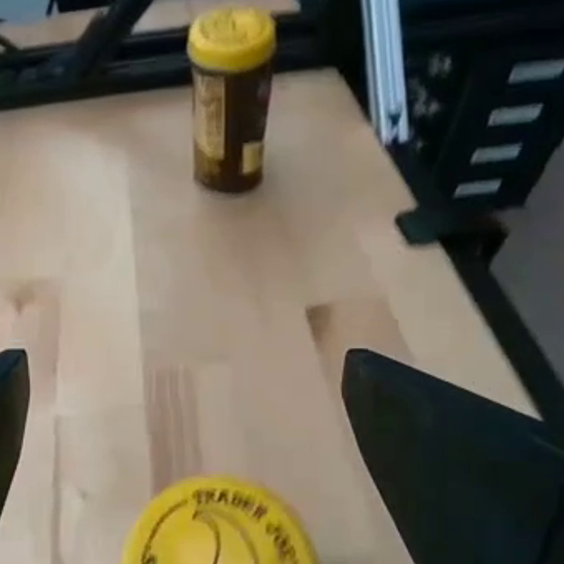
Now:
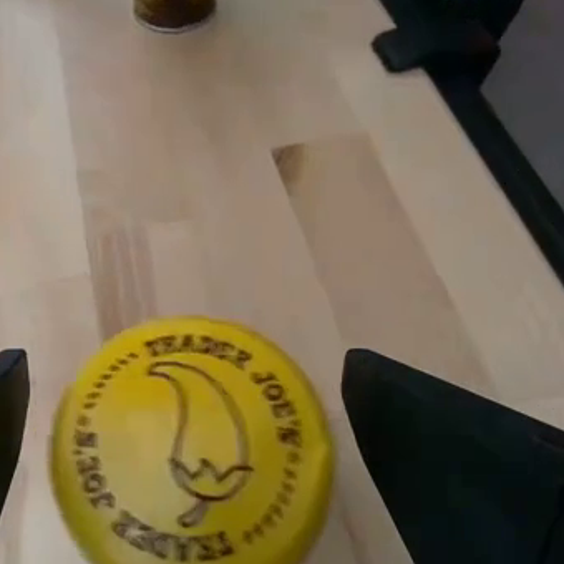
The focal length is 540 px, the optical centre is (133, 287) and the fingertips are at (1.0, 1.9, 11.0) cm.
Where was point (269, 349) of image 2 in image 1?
[279, 507]
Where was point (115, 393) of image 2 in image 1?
[170, 531]
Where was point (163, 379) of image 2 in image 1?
[204, 523]
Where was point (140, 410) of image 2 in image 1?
[187, 544]
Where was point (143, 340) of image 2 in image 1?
[192, 490]
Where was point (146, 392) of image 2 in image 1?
[192, 531]
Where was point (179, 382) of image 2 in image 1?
[216, 526]
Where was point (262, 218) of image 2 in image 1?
[294, 367]
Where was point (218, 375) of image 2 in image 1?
[242, 525]
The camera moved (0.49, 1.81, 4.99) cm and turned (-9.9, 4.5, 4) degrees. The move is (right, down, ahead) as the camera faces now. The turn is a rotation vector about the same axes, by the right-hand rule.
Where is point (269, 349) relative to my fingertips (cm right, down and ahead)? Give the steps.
Match in image 1: (279, 507)
Lens distortion: small
With the camera's turn undone = (279, 507) rotated by (9.9, -4.5, -4) degrees = (239, 393)
Shift in y = 393 - 349 = 44 px
Pixels from centre = 393 - 287 = 106 px
Depth = (focal length * move down - pixels from centre * move ahead) / shift = (540 * 1.81 - 106 * 4.99) / 44 = (977.4 - 528.94) / 44 = 448.46 / 44 = 10.2 cm
Right of the camera = (x - centre x) * depth / focal length = (269 - 133) * 10.2 / 540 = 2.6 cm
Down from the camera = (y - centre y) * depth / focal length = (349 - 287) * 10.2 / 540 = 1.2 cm
From the fingertips = (right, down, depth) - fingertips = (2.6, 1.2, 10.2) - (1.0, 1.9, 11.0) = (1.6, -0.7, -0.8) cm
Is that point where the fingertips would close? yes
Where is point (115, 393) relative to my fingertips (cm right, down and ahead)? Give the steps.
Match in image 1: (170, 531)
Lens distortion: small
With the camera's turn undone = (170, 531) rotated by (9.9, -4.5, -4) degrees = (139, 424)
Shift in y = 424 - 393 = 31 px
Pixels from centre = 424 - 287 = 137 px
Depth = (focal length * move down - pixels from centre * move ahead) / shift = (540 * 1.81 - 137 * 4.99) / 31 = (977.4 - 683.63) / 31 = 293.77 / 31 = 9.5 cm
Right of the camera = (x - centre x) * depth / focal length = (115 - 133) * 9.5 / 540 = -0.3 cm
Down from the camera = (y - centre y) * depth / focal length = (393 - 287) * 9.5 / 540 = 1.9 cm
From the fingertips = (right, down, depth) - fingertips = (-0.3, 1.9, 9.5) - (1.0, 1.9, 11.0) = (-1.3, 0.0, -1.5) cm
Is that point where the fingertips would close? yes
